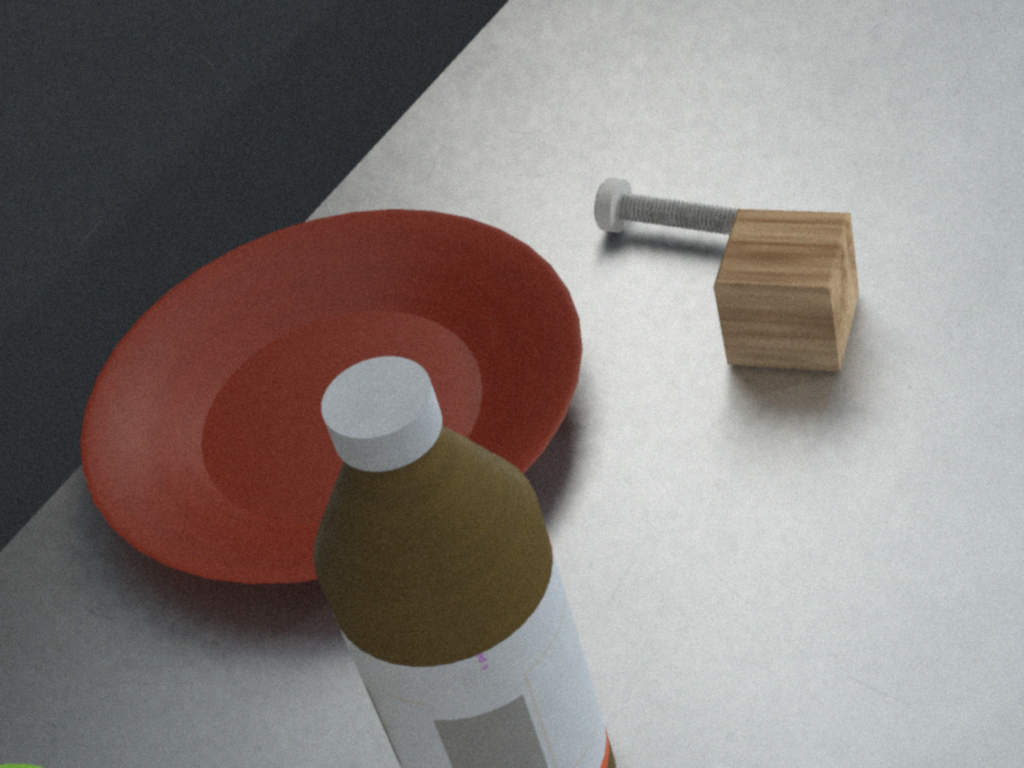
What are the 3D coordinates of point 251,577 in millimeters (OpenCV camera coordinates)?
(-94, 70, 696)

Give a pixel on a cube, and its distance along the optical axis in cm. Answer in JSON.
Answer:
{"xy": [787, 289], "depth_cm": 71.3}

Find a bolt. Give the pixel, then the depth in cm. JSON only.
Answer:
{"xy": [656, 210], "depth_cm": 80.3}

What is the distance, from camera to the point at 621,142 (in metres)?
0.865

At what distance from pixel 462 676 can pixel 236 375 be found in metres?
0.292

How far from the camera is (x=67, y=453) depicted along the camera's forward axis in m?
1.046

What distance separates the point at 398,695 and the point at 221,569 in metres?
0.168

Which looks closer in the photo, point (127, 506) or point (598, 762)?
point (598, 762)

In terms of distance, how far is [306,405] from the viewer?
2.561 feet

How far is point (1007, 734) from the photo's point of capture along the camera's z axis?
612 mm

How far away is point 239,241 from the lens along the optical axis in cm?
112.1

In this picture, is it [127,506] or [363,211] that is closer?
[127,506]

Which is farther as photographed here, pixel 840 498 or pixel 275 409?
pixel 275 409

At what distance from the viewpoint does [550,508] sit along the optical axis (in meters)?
0.720

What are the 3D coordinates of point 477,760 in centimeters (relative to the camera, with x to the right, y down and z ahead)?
(-1.0, 11.2, 57.0)

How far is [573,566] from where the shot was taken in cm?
69.8

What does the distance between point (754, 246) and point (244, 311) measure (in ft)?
0.738

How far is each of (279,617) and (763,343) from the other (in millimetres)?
211

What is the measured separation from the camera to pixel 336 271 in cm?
82.4
